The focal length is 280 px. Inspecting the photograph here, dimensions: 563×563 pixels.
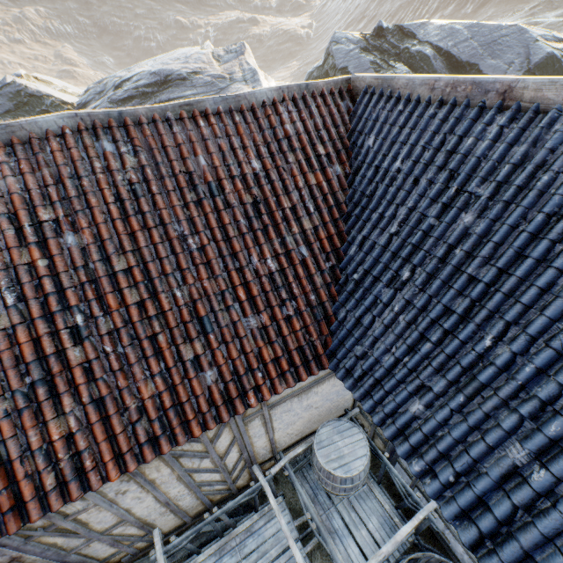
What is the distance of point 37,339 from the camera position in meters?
3.17

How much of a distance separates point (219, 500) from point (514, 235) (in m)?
6.13

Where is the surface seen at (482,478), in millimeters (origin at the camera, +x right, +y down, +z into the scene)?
(1794, 1762, 2512)

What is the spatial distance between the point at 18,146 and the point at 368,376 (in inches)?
203

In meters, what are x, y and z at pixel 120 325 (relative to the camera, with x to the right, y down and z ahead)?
(-1.93, 0.52, 3.37)

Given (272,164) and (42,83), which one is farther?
(42,83)

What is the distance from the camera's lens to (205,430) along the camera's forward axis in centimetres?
346

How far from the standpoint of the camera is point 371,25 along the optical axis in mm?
71938

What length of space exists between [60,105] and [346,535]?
26434mm

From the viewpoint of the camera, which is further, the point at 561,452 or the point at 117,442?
the point at 117,442

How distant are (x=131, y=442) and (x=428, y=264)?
404 centimetres

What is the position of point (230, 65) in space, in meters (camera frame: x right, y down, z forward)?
(-3.22, -13.75, 17.92)

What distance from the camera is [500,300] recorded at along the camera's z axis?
2730 mm

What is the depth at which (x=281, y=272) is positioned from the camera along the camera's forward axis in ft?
13.4

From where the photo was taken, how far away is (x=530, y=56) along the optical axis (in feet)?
45.1

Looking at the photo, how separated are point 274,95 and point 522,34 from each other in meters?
18.3

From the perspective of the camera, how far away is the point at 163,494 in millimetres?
4105

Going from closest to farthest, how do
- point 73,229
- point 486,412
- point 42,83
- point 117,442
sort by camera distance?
point 486,412 → point 117,442 → point 73,229 → point 42,83

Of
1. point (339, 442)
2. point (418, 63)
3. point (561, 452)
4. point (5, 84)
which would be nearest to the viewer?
point (561, 452)

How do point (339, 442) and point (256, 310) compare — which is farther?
point (339, 442)

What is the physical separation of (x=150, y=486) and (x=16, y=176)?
429 cm

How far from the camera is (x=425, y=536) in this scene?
4.73 meters

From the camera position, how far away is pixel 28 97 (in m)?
17.5
